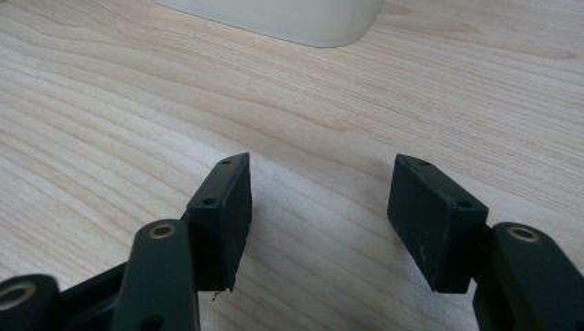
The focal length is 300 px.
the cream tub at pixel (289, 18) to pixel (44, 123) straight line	4.8 in
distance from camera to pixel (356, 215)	4.3 in
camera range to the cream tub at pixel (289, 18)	5.7 in
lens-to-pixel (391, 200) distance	4.1 in
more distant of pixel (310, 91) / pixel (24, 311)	Pixel (310, 91)
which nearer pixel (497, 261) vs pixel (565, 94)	Pixel (497, 261)
